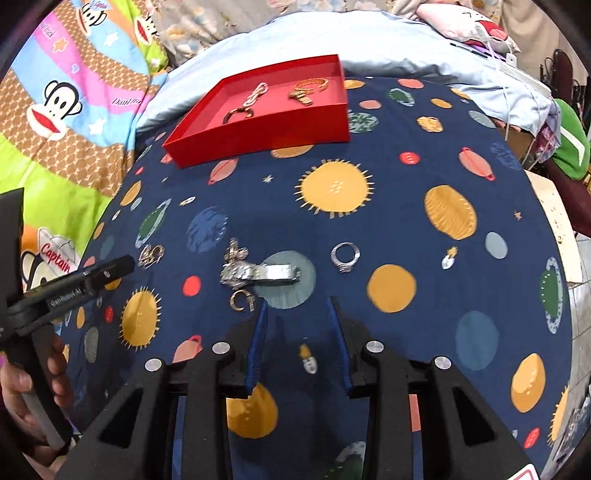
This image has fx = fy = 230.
Does the point at (405, 79) appear closer to the camera than the point at (330, 211) in this picture? (yes/no)
no
What depth does the camera see the point at (316, 224) at? Give it in meters. A rough figure will do.
0.19
Now find how far the point at (180, 351) is from the point at (322, 388). Give it in meters. A rough figure will do.
0.12
Where along the depth axis is the point at (322, 388), counting from the camera? Give it in meters. A rough figure will do.
0.13
Compare the depth of the point at (200, 170) and the point at (180, 351); which is closer to the camera?
point at (180, 351)
Where along the depth axis is the point at (349, 365), counting from the camera? Give it in meters. A rough figure will do.
0.07
Say how far the point at (316, 224) is from the point at (200, 170). Give it in meters. A rough figure will do.
0.19
